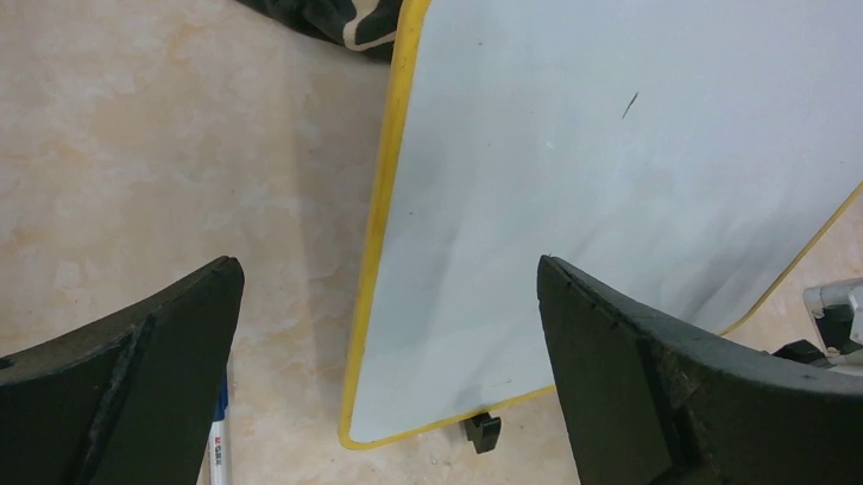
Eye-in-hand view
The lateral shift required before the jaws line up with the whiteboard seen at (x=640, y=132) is 4 inches right.
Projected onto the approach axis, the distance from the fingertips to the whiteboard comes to 3 inches.
